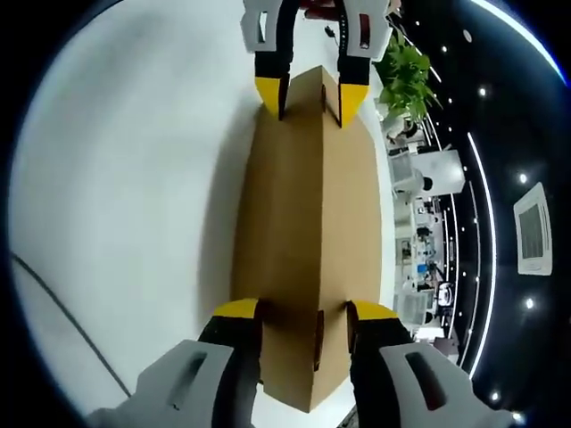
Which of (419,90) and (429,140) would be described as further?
(429,140)

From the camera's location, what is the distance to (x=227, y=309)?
8.6 centimetres

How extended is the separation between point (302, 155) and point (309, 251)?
0.067m

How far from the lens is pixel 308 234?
108 mm

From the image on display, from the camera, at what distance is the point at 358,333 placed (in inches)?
2.74

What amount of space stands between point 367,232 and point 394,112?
2.001 ft

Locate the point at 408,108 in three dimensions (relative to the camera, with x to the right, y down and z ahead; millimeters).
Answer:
(375, -374, 482)

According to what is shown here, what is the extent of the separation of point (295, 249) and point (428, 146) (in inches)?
242.62

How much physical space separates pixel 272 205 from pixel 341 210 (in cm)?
4.8

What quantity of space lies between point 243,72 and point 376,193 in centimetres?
22.7

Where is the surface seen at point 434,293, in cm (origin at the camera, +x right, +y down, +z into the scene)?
(228.8, 128.0, 237.7)

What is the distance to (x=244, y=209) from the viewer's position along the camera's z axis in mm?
155

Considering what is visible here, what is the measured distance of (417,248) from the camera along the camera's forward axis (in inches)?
183.03

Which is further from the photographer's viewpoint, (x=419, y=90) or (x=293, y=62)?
(x=419, y=90)

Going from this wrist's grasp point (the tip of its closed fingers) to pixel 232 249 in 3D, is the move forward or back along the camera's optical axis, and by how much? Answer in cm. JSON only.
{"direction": "forward", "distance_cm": 3.1}

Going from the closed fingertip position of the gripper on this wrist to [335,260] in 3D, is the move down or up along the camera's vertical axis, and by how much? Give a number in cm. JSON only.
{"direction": "up", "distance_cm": 2.9}

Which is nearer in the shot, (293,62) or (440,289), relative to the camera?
(293,62)

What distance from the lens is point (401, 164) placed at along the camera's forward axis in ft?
7.218

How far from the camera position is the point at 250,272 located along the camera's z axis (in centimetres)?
13.1

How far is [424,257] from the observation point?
15.145 ft

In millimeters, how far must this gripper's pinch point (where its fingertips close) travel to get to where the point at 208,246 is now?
91

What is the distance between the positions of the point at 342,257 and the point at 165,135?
0.163m

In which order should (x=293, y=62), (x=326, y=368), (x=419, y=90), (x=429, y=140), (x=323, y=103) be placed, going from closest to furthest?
(x=326, y=368)
(x=323, y=103)
(x=293, y=62)
(x=419, y=90)
(x=429, y=140)

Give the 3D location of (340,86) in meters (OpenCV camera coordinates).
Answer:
(0.031, -0.097, 0.112)

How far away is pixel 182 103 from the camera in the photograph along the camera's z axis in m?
0.121

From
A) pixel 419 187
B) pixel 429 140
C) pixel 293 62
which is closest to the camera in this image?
pixel 293 62

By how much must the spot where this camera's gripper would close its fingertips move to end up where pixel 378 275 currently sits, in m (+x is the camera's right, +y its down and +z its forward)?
(0.075, 0.006, 0.054)
